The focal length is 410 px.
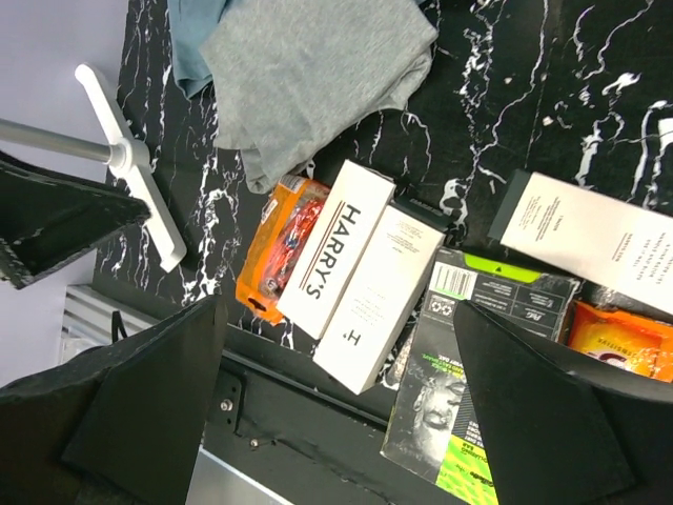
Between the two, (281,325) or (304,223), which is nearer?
(304,223)

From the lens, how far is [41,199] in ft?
0.761

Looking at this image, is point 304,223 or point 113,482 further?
point 304,223

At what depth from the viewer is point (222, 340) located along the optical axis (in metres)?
0.151

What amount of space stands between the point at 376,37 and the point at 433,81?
2.51 inches

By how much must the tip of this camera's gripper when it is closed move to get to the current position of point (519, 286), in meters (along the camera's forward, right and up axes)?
(0.136, 0.126, -0.001)

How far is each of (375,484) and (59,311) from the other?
593 mm

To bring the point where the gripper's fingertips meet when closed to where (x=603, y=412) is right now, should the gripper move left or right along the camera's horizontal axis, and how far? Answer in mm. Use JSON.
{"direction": "right", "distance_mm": 44}

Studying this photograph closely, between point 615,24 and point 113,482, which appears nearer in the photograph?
point 113,482

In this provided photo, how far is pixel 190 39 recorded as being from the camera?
0.503 m

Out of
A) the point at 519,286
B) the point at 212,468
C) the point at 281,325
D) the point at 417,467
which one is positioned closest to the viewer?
the point at 519,286

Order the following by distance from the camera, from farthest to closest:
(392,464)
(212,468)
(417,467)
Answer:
(212,468), (392,464), (417,467)

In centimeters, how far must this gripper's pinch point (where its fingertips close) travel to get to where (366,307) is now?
21.9

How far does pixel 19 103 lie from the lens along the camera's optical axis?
56.0 centimetres

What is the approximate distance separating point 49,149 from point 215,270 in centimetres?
23.8

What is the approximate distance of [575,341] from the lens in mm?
297

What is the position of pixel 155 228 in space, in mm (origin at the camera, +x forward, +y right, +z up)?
(534, -242, 37)

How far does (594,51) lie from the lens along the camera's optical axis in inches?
12.20

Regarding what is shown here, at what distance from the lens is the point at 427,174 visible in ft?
1.228

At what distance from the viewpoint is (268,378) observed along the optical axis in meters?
0.469

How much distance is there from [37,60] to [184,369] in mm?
664

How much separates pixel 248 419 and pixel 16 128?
1.363 feet

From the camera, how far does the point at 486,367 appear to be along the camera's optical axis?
0.118m

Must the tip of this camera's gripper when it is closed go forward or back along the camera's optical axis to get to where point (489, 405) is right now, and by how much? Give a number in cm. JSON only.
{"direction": "back", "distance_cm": 3.4}

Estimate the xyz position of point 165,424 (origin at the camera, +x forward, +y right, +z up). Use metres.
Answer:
(0.102, -0.044, -0.042)

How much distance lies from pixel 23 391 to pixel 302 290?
33.3cm

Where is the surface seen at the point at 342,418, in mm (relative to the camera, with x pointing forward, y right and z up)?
(415, 2, -163)
